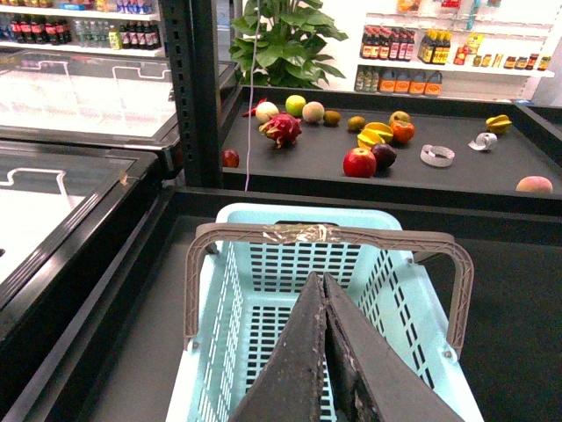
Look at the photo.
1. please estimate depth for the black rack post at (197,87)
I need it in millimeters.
Estimated at 749 millimeters.
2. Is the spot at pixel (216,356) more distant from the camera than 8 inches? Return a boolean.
True
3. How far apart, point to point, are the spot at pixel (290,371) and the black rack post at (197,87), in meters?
Around 0.770 meters.
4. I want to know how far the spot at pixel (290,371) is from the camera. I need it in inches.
2.5 inches, roughly.
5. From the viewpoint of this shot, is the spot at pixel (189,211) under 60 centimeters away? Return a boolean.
False
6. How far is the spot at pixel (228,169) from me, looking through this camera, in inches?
The camera is 37.4 inches from the spot at pixel (228,169).
